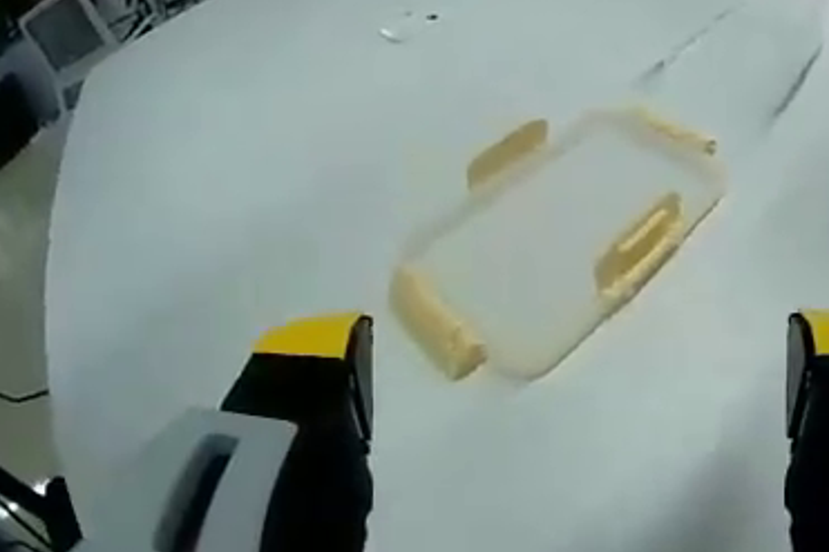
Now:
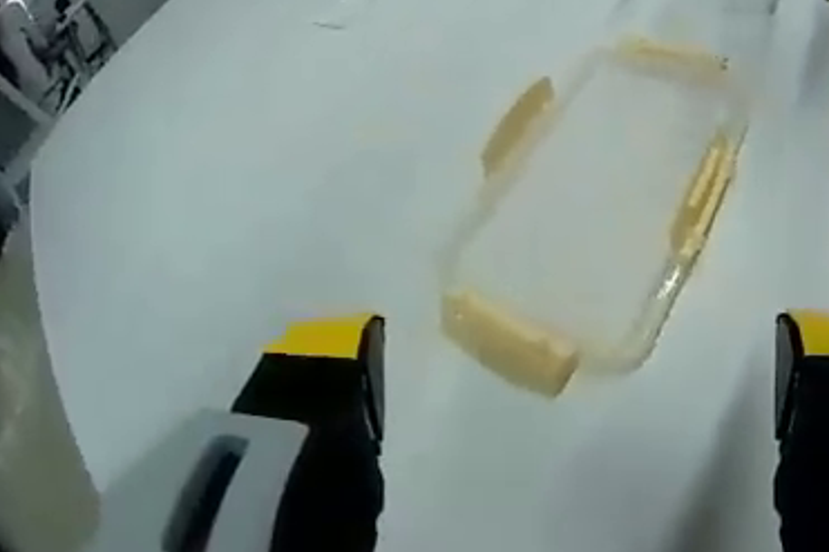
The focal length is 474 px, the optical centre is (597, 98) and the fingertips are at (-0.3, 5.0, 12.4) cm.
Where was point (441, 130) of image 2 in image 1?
[449, 146]
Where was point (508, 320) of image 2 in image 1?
[437, 304]
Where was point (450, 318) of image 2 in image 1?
[395, 290]
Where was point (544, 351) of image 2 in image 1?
[454, 337]
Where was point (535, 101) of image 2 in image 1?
[529, 139]
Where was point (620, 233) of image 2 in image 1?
[564, 264]
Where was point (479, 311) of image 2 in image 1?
[418, 290]
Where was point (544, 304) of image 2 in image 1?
[477, 303]
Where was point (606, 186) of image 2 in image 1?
[567, 224]
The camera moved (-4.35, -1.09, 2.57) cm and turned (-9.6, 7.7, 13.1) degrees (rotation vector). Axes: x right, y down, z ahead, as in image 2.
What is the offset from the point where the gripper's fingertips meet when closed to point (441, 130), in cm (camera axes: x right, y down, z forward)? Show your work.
Match in image 1: (449, 146)
Lens distortion: small
Without the rotation = (449, 146) rotated by (9.6, -7.7, -13.1) degrees = (384, 109)
Disparity in x = 384 - 441 = -57 px
Pixels from centre = 384 - 597 = -213 px
Depth = (focal length · move right - pixels from centre · move ahead) / disparity = (474 · (-4.35) - (-213) · 2.57) / (-57) = (-2061.9 - (-547.41)) / (-57) = -1514.49 / (-57) = 26.6 cm
Right of the camera ≈ -9.1 cm
Down from the camera ≈ 1.9 cm
From the fingertips = (right, down, depth) - fingertips = (-9.1, 1.9, 26.6) - (-0.3, 5.0, 12.4) = (-8.8, -3.1, 14.2) cm
Between the fingers? no
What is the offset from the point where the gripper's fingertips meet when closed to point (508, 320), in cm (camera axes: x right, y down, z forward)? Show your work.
Match in image 1: (437, 304)
Lens distortion: large, but it mostly cancels out here
Without the rotation = (437, 304) rotated by (9.6, -7.7, -13.1) degrees = (418, 260)
Disparity in x = 418 - 508 = -90 px
Pixels from centre = 418 - 597 = -179 px
Depth = (focal length · move right - pixels from centre · move ahead) / disparity = (474 · (-4.35) - (-179) · 2.57) / (-90) = (-2061.9 - (-460.03)) / (-90) = -1601.87 / (-90) = 17.8 cm
Right of the camera ≈ -3.7 cm
Down from the camera ≈ 9.2 cm
From the fingertips = (right, down, depth) - fingertips = (-3.7, 9.2, 17.8) - (-0.3, 5.0, 12.4) = (-3.4, 4.2, 5.4) cm
Between the fingers? no
